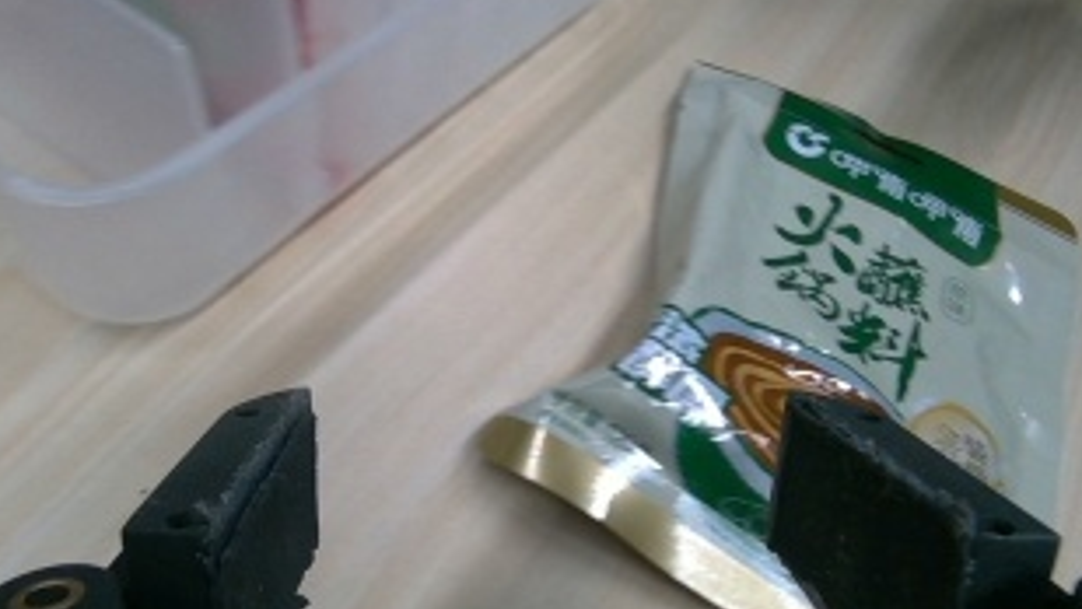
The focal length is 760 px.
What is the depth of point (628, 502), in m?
0.152
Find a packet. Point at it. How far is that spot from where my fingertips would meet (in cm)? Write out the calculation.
Where the fingertips would meet: at (544, 446), depth ≈ 11.4 cm
Packet: at (870, 274), depth ≈ 20.1 cm
Ahead = object depth − fingertip depth = 20.1 − 11.4 = 8.7 cm
Right of the fingertips ≈ 9.4 cm
Down from the fingertips ≈ -4.0 cm
Distance = √(ahead² + right² + down²) = √(8.7² + 9.4² + (-4.0)²) = 13.4 cm
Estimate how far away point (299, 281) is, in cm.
18.5
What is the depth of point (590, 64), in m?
0.245
